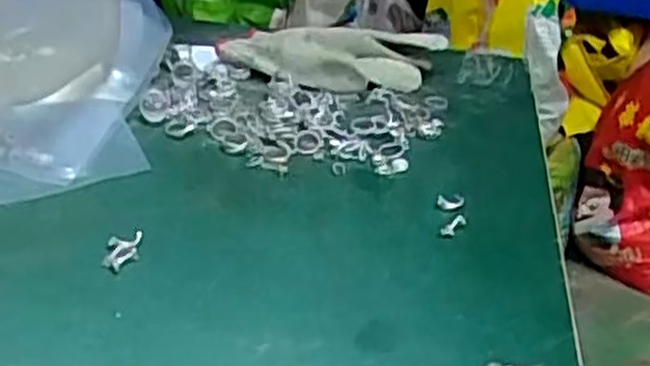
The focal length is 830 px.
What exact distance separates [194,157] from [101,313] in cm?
18.5

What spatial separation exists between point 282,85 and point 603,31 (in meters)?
1.29

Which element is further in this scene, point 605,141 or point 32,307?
point 605,141

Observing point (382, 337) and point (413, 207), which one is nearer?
point (382, 337)

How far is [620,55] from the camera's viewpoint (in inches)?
72.36

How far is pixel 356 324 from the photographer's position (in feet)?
1.53

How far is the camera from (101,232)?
52.4cm

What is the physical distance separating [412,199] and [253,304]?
0.529 feet

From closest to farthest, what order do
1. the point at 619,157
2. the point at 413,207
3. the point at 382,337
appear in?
the point at 382,337 < the point at 413,207 < the point at 619,157

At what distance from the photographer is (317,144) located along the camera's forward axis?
64.5 cm

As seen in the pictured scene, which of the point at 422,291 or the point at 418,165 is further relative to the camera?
the point at 418,165

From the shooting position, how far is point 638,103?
65.12 inches

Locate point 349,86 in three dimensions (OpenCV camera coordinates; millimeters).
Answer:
(21, -85, 729)

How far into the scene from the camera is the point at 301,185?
1.960ft

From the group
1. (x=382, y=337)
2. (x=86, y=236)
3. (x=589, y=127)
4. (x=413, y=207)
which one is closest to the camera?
(x=382, y=337)

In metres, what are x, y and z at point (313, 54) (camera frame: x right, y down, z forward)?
(-0.011, -0.115, 0.739)

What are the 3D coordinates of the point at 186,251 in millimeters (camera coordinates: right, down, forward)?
(-86, 43, 518)

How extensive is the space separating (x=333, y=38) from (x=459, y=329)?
36.3cm

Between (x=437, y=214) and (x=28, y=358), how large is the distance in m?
0.28

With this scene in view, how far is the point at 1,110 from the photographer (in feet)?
1.95

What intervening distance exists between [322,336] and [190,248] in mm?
116

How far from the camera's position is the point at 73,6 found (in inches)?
26.47

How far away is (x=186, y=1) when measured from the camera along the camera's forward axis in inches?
71.95
